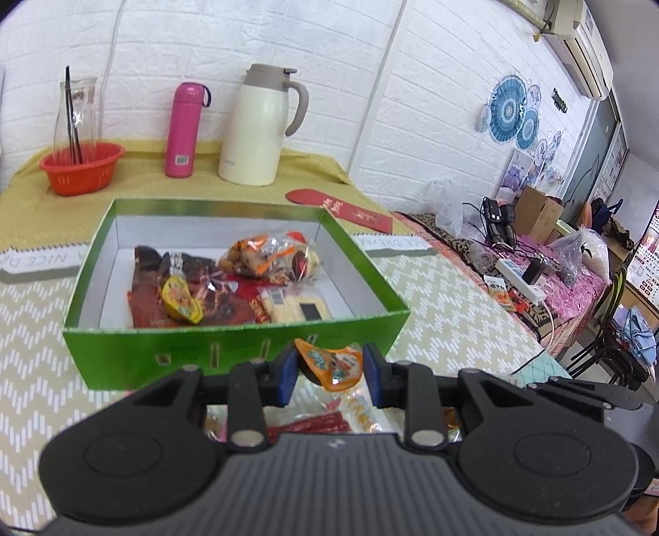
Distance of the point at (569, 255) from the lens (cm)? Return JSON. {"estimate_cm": 103.3}
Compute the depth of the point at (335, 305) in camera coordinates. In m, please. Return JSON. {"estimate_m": 0.351}
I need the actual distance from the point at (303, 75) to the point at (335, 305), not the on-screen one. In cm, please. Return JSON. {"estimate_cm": 58.1}
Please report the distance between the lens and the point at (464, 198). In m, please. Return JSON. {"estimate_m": 1.020}
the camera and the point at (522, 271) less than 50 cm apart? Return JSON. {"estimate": false}
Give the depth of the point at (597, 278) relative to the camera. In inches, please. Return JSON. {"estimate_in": 52.6}
